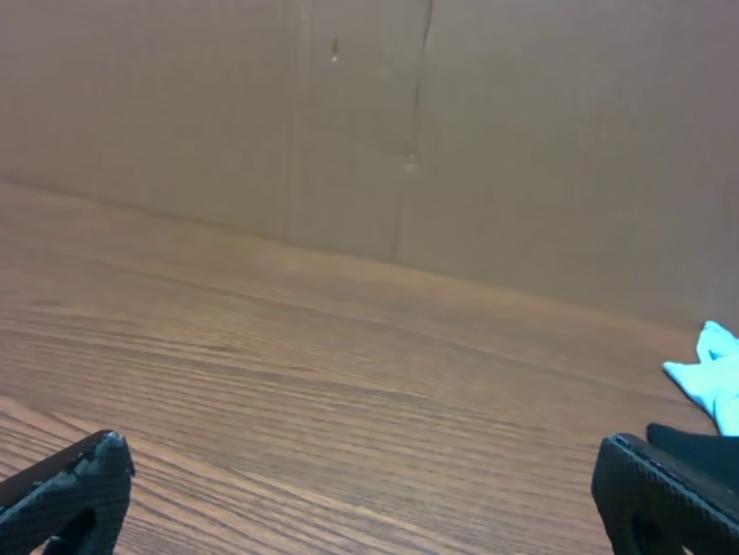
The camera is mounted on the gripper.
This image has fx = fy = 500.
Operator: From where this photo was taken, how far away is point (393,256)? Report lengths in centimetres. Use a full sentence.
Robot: Measured from the camera, point (393,256) is 64.4 centimetres away.
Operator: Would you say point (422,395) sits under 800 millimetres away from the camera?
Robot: yes
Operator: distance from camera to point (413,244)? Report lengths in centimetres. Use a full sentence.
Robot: Measured from the camera, point (413,244) is 63.0 centimetres away.
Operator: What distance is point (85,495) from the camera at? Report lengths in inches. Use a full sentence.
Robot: Looking through the camera, point (85,495) is about 3.1 inches away.
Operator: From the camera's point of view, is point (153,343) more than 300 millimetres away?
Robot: yes
